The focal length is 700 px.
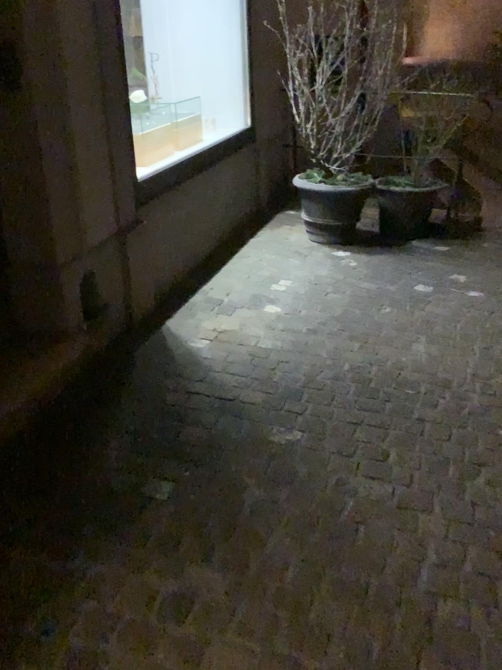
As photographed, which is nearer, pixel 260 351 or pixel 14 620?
pixel 14 620

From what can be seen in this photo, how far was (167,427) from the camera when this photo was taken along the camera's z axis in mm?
2539

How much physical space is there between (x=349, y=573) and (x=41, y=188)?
178 cm

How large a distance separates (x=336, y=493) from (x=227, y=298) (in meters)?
1.79

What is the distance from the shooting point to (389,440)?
2.50 metres

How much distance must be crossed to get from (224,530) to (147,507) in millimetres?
257

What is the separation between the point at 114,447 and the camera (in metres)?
2.41

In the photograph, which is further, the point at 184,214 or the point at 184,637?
the point at 184,214

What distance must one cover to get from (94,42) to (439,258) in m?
2.67

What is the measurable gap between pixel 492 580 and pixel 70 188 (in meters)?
2.03

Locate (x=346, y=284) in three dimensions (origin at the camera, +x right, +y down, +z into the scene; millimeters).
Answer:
(558, -292, 4106)

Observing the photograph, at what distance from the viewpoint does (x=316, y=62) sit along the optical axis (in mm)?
4556

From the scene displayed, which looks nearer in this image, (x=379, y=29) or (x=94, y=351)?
(x=94, y=351)

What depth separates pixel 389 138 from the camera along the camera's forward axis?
4.82 metres

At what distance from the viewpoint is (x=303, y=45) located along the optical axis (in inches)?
179

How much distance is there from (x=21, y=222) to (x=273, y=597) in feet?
5.68

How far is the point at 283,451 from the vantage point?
7.94 feet

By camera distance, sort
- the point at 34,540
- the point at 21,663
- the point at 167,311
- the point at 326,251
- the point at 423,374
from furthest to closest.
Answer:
the point at 326,251, the point at 167,311, the point at 423,374, the point at 34,540, the point at 21,663

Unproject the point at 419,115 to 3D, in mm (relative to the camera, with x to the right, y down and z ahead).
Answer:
(1115, -1450, 4661)

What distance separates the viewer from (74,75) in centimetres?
277

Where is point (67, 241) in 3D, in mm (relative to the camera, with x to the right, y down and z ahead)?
(-724, -368, 2769)

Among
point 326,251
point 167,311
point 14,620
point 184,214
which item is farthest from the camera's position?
point 326,251

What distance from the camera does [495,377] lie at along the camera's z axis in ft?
9.84
